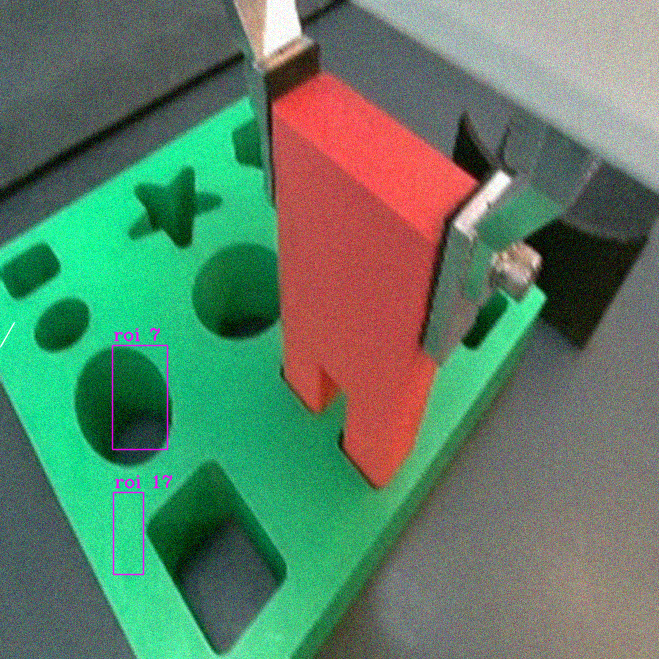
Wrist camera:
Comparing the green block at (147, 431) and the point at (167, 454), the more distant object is the green block at (147, 431).
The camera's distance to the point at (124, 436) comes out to 0.249 m.
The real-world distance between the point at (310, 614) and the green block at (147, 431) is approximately 0.134 m.
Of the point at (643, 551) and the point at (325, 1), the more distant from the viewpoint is the point at (325, 1).
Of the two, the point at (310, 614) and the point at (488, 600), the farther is the point at (488, 600).
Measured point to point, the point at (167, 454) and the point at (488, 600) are 0.159 m apart.
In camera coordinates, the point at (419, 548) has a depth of 0.225 m.
